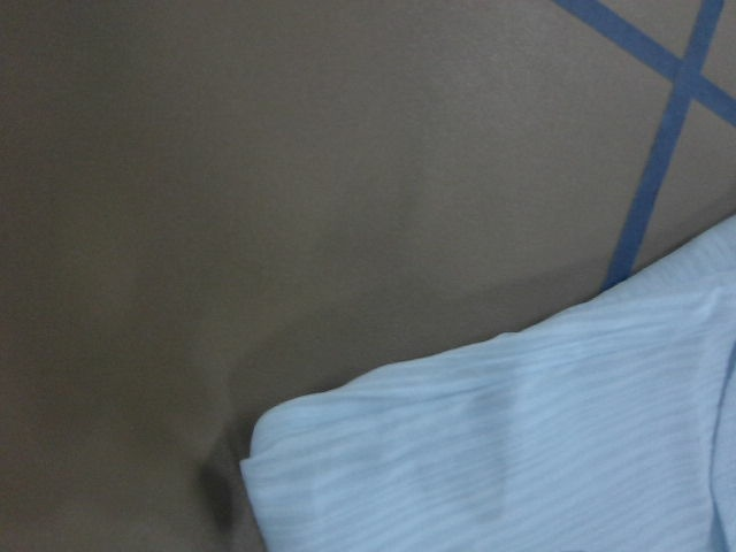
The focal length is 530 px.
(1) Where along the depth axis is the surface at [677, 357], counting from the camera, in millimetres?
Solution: Close to 196 mm.
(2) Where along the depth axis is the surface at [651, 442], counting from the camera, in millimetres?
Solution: Close to 190 mm.
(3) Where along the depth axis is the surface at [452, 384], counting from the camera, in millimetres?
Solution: Close to 162 mm.
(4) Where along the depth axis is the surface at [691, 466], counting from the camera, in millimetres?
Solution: Close to 199 mm.
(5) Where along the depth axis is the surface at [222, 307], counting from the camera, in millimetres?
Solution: Close to 152 mm.
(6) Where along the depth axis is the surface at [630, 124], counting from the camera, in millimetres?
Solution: Close to 188 mm.
